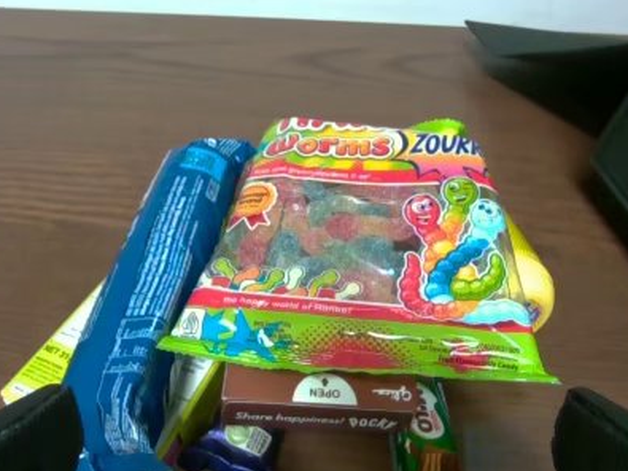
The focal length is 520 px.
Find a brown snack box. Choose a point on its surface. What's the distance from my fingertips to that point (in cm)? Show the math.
Where the fingertips would meet: at (309, 414), depth ≈ 9.5 cm
Brown snack box: at (272, 398), depth ≈ 19.1 cm
Forward = object depth - fingertip depth = 19.1 - 9.5 = 9.6 cm
Right of the fingertips ≈ -1.5 cm
Down from the fingertips ≈ 2.8 cm
Total distance = sqrt(forward^2 + right^2 + down^2) = sqrt(9.6^2 + (-1.5)^2 + 2.8^2) = 10.1 cm
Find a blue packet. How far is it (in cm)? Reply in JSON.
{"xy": [116, 374], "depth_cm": 18.2}
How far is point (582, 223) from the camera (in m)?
0.341
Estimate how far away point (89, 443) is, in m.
0.177
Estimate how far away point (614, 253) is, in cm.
32.1
